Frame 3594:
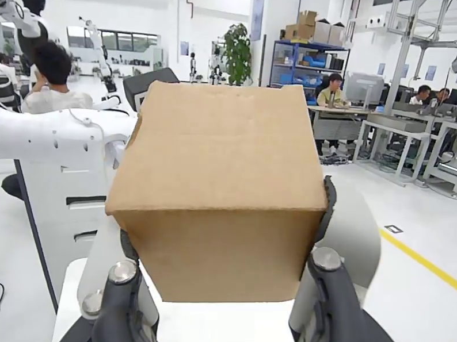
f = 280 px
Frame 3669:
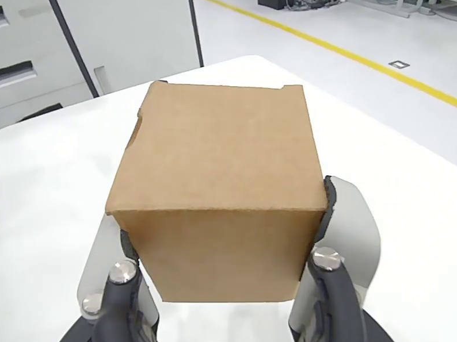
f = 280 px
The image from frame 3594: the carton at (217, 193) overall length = 11.3cm
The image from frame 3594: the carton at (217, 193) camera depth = 9.9cm
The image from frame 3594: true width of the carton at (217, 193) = 7.8cm
